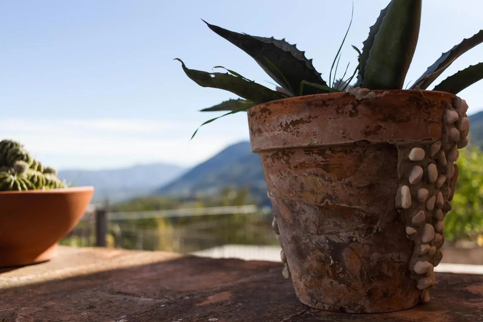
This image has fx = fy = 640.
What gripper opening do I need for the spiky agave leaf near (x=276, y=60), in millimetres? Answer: 41 mm
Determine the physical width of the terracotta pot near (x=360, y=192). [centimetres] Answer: 23.1 cm
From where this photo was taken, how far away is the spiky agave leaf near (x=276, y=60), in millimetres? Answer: 694 mm
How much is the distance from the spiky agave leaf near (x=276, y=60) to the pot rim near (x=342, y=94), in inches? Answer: 3.5 in
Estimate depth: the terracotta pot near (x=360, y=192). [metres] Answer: 0.663 m
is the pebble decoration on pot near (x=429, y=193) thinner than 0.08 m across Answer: yes
